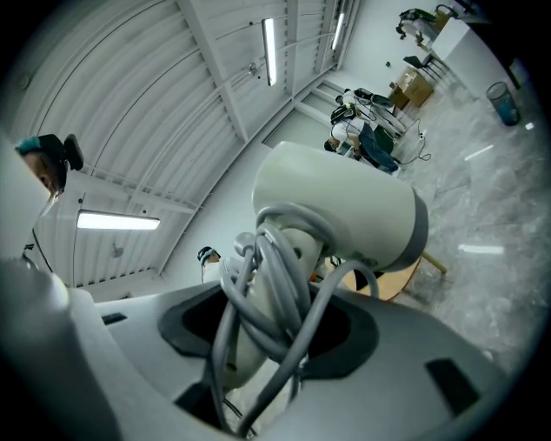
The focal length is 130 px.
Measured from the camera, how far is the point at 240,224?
2.426 metres

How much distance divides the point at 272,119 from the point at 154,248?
3791 millimetres

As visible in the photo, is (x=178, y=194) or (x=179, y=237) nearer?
(x=178, y=194)

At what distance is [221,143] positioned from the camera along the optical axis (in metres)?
2.063

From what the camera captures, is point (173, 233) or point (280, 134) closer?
point (173, 233)

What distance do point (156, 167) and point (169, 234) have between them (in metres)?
1.514

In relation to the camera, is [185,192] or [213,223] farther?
[213,223]

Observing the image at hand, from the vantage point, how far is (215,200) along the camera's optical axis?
8.084 ft

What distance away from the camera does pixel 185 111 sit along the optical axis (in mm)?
1139

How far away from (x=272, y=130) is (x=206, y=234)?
271.1cm

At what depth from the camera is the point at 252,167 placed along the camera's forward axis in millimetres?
2517

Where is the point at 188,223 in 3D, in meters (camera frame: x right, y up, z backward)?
(-1.731, -0.054, -2.316)

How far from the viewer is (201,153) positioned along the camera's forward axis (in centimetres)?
183.3

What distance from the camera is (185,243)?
7.861ft

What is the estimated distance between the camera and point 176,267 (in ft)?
7.721

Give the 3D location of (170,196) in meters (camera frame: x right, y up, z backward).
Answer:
(-1.708, 0.399, -1.781)

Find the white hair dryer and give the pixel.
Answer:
(345, 206)

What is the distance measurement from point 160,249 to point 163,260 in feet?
0.926
